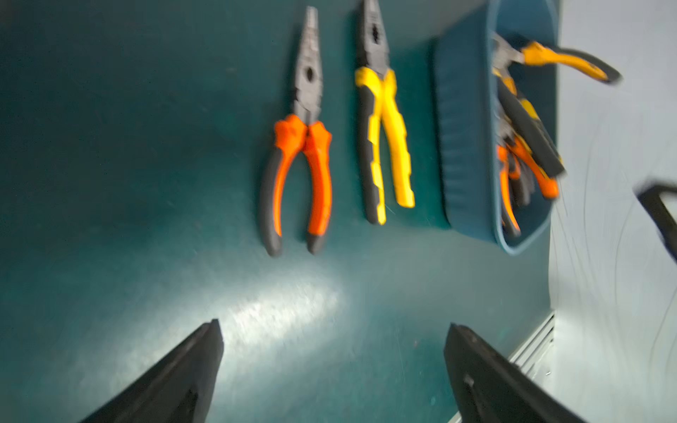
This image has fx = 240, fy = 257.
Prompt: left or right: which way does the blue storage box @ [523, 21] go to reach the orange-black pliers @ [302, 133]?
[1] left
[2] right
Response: [1] left

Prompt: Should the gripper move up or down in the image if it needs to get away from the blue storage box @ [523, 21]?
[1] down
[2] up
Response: [1] down

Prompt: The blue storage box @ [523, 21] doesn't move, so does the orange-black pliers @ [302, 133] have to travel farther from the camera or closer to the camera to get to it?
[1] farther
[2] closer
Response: [1] farther

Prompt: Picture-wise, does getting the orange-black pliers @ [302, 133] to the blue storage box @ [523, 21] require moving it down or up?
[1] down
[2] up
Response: [2] up

